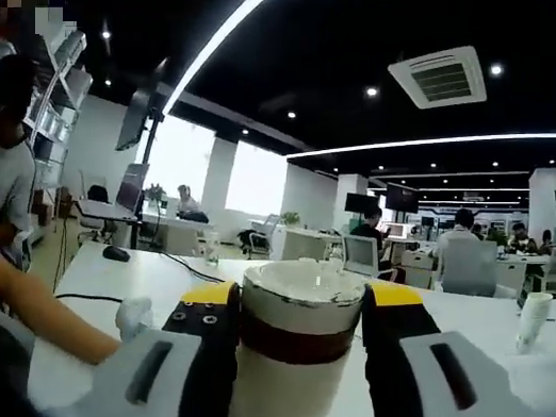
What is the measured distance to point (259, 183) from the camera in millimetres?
5252

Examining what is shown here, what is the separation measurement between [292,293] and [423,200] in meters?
6.252

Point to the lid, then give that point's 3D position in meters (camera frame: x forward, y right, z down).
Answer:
[304, 297], at (0.086, 0.010, 0.036)

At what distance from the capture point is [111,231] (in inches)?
67.92

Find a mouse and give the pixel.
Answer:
(117,252)

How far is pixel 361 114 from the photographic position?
3295mm

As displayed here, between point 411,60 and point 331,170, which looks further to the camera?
point 331,170

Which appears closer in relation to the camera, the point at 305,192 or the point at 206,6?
the point at 206,6

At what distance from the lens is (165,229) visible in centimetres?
268.8

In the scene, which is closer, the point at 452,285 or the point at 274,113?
the point at 452,285

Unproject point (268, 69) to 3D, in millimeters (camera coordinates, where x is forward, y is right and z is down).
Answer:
(2661, -159, -1894)

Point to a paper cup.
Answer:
(529, 320)

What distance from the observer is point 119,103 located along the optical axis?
10.932 feet

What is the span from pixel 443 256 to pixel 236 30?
10.683ft

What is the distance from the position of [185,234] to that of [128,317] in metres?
2.765

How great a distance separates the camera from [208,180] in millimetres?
4570

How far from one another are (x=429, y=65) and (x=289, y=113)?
2.653m

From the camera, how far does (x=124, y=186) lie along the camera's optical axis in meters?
0.950

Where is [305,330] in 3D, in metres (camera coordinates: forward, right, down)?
(0.083, 0.010, 0.051)

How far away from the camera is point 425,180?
4.858 m
